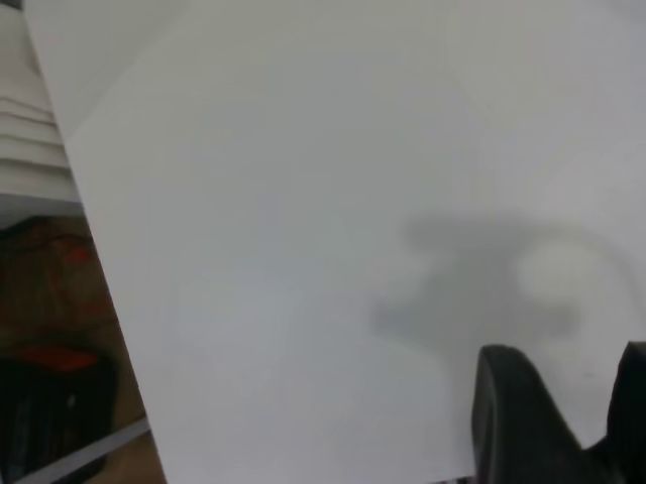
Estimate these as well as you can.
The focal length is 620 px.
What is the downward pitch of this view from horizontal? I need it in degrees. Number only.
73

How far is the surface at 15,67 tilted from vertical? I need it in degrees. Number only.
6

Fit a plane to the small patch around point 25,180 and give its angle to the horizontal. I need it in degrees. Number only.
86

